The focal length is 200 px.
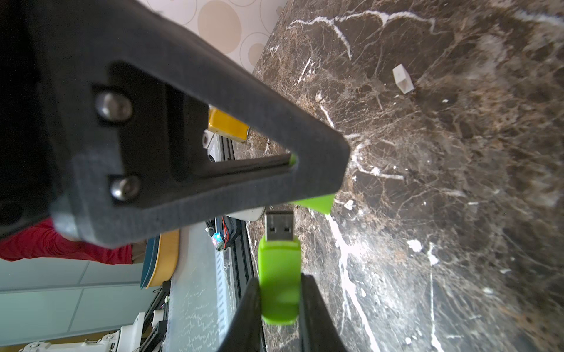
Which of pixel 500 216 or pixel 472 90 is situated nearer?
pixel 500 216

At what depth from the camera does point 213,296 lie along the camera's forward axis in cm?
38.9

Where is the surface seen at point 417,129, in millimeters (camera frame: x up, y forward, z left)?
(35, 162, -112)

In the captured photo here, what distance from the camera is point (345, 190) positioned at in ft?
0.67

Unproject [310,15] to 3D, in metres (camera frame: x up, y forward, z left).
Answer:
(0.256, 0.339, -0.052)

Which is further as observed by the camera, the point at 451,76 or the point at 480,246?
the point at 451,76

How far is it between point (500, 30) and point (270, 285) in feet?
0.69

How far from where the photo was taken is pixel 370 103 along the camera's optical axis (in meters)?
0.20

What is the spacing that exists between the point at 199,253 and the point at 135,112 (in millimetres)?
533

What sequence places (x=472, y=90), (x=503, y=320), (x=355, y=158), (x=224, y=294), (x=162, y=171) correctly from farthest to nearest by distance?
1. (x=224, y=294)
2. (x=355, y=158)
3. (x=472, y=90)
4. (x=503, y=320)
5. (x=162, y=171)

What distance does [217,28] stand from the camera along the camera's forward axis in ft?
1.60

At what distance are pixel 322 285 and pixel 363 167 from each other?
119 mm

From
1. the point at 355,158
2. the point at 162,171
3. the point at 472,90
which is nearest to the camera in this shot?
the point at 162,171

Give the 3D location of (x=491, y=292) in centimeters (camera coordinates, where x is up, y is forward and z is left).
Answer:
(-6.2, 11.2, -11.9)

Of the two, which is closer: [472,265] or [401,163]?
[472,265]

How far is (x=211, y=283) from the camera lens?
0.41 meters

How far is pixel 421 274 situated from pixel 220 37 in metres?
0.59

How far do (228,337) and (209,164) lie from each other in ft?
0.20

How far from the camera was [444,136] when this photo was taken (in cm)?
14.6

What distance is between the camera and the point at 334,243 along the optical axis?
0.20 m

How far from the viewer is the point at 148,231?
0.200ft

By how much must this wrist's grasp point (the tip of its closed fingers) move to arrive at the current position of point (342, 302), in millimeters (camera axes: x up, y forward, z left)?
(-58, 85, -56)

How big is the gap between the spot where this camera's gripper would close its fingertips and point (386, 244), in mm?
108

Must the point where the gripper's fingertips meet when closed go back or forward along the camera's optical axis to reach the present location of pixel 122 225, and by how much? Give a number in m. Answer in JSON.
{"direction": "back", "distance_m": 0.036}

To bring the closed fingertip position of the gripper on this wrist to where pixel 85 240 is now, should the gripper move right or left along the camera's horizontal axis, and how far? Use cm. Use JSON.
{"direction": "left", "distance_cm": 6.0}

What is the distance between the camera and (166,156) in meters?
0.07

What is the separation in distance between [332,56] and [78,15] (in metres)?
0.28
